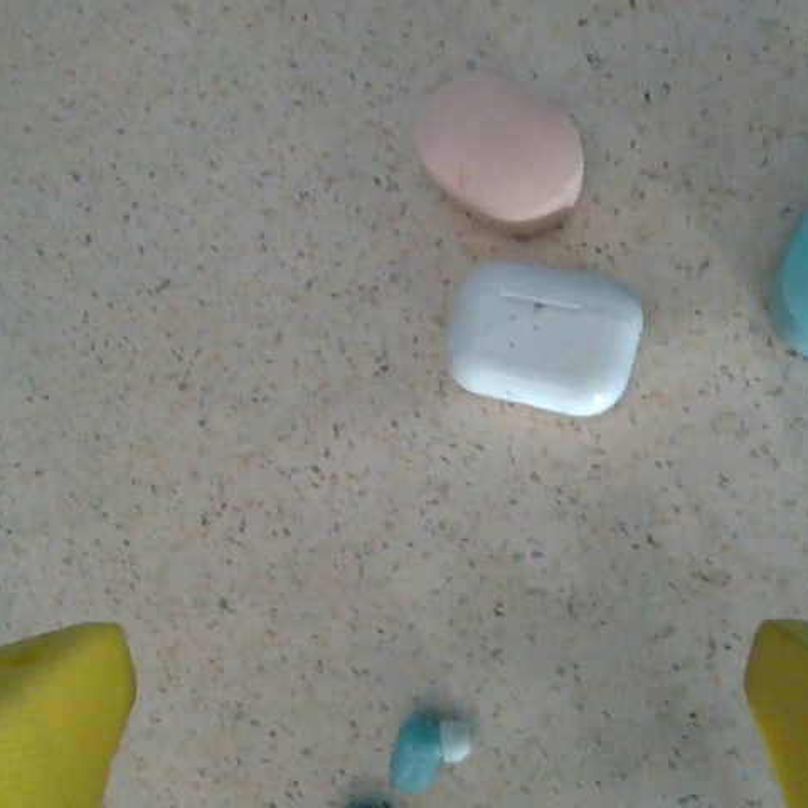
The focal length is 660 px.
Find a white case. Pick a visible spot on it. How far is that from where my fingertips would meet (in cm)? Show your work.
Where the fingertips would meet: pixel (438, 655), depth ≈ 9.3 cm
White case: pixel (544, 337), depth ≈ 20.0 cm
Forward = object depth - fingertip depth = 20.0 - 9.3 = 10.7 cm
Right of the fingertips ≈ 3.4 cm
Down from the fingertips ≈ -5.7 cm
Distance = √(forward² + right² + down²) = √(10.7² + 3.4² + (-5.7)²) = 12.6 cm
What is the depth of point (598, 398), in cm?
19.6
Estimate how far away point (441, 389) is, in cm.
22.8
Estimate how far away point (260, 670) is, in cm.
22.9
